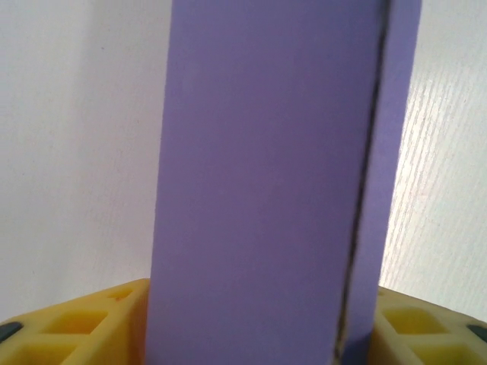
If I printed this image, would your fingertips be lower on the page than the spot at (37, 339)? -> no
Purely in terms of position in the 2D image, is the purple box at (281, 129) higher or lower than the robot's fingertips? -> higher
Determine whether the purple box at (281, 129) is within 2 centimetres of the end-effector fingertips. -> no
